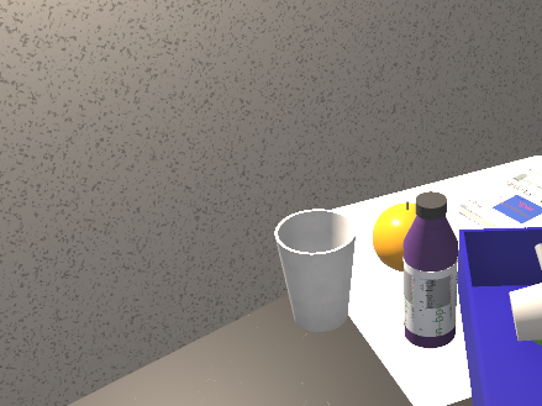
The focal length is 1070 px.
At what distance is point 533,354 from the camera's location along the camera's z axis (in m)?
1.037

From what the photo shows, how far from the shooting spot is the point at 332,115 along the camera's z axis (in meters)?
1.552

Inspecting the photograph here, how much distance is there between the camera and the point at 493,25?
168.2 cm

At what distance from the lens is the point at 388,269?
1.183 meters

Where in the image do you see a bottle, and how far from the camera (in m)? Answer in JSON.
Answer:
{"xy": [430, 274], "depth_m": 1.014}

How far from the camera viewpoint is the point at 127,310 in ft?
4.817

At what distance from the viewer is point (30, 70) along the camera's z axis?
124.1cm

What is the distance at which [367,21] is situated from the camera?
1520mm
